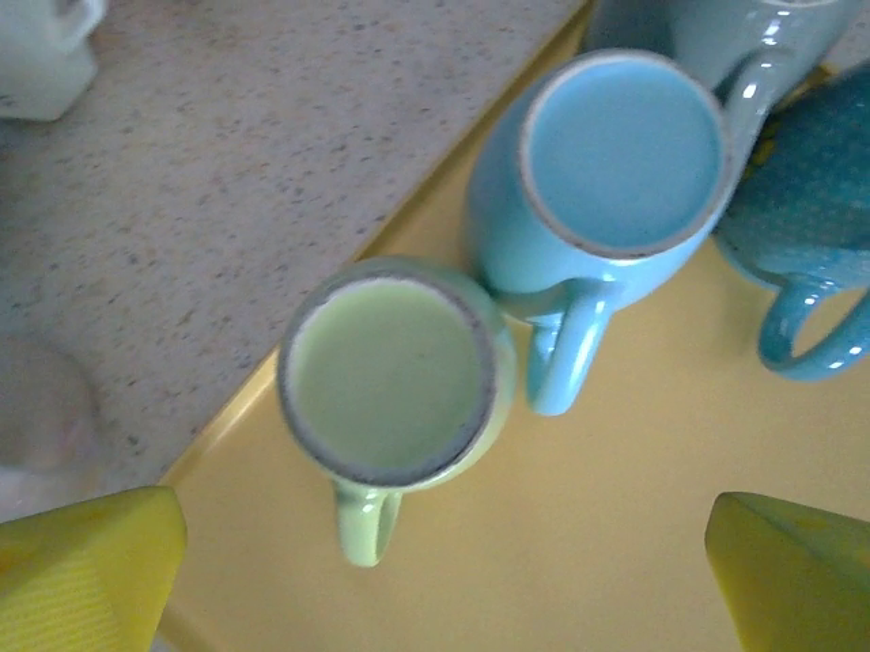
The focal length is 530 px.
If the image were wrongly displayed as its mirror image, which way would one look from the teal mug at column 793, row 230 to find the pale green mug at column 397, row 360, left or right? Right.
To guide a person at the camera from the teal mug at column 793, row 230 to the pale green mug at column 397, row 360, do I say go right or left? Left.
